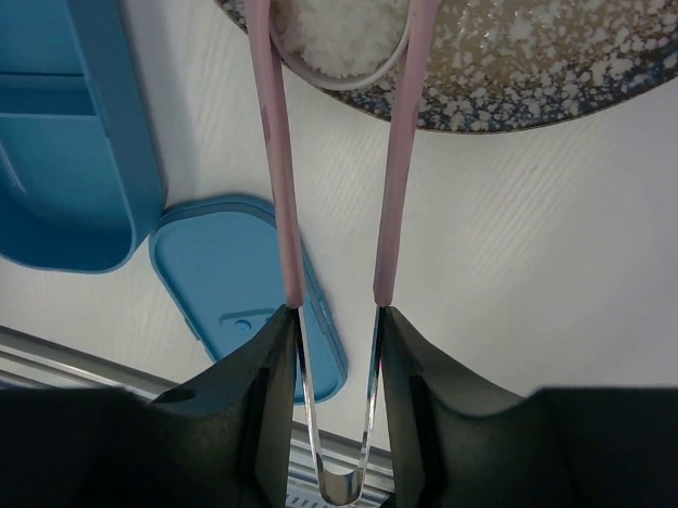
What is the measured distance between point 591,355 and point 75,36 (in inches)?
13.78

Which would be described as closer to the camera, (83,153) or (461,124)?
(461,124)

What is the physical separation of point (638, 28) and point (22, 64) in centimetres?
28.8

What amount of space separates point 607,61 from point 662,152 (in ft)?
0.219

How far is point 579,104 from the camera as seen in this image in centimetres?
18.4

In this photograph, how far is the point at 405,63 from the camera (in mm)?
109

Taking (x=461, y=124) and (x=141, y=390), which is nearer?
(x=461, y=124)

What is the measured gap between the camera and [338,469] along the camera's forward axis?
41.4cm

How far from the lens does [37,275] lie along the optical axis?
1.006 feet

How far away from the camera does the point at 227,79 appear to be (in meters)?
0.214

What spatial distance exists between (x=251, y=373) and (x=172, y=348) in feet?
0.934

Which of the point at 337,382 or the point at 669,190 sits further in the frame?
the point at 337,382

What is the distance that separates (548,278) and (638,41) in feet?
0.449

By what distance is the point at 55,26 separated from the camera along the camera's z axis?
0.669 feet

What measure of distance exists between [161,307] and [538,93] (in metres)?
0.277

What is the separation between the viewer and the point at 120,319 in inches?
12.84

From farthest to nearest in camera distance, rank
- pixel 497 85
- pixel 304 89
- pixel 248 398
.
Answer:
pixel 304 89, pixel 497 85, pixel 248 398

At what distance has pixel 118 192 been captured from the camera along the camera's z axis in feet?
0.834

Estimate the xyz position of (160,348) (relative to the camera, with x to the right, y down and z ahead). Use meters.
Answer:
(-0.144, 0.076, 0.342)

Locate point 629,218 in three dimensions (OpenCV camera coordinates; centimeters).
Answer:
(16.3, -2.0, 23.5)

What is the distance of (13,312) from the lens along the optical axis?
0.333 meters

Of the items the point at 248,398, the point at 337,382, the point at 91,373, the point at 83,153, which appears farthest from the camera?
the point at 91,373

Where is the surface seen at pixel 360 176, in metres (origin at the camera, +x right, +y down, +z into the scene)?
(0.012, -0.043, 0.237)
